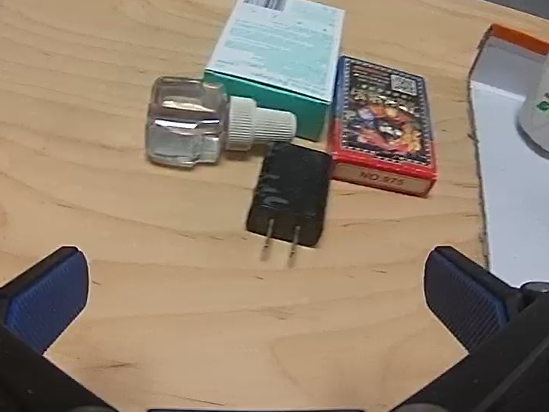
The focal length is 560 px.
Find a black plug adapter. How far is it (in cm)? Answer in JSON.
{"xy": [289, 195], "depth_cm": 25.9}
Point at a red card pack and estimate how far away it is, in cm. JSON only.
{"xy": [383, 131], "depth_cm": 30.5}
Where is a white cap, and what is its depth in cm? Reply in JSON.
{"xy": [271, 126], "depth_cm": 28.9}
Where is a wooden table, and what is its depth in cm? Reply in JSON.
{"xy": [50, 93], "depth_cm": 30.8}
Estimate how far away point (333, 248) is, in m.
0.267
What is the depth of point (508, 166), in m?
0.330
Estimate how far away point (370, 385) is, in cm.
21.9
